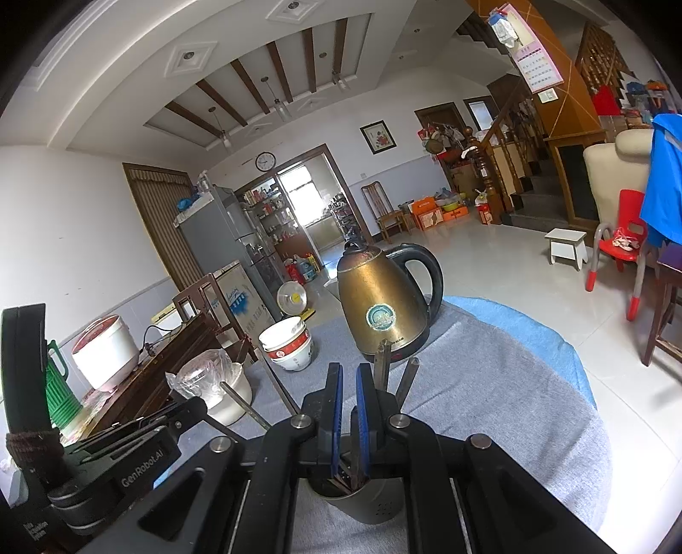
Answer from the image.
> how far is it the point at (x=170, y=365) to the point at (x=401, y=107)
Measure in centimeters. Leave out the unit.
515.4
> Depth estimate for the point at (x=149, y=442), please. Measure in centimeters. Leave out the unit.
8.3
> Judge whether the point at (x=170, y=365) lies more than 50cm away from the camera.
yes
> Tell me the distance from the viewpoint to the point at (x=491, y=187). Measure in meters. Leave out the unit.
2.546
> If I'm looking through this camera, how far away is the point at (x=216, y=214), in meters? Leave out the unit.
2.596
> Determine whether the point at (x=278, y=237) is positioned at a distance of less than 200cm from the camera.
no
